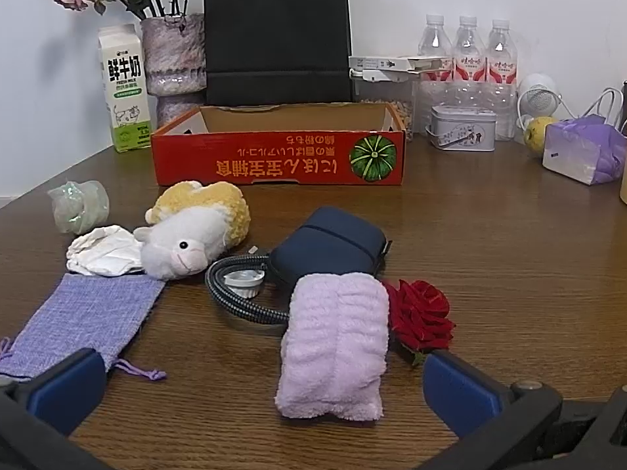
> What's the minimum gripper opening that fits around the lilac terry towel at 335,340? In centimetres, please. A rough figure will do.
5 centimetres.
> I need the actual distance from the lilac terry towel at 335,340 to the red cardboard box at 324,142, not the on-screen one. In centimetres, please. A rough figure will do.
39 centimetres.
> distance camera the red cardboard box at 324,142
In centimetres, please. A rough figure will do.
59 centimetres.
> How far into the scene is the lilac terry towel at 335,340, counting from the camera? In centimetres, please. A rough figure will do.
24 centimetres.
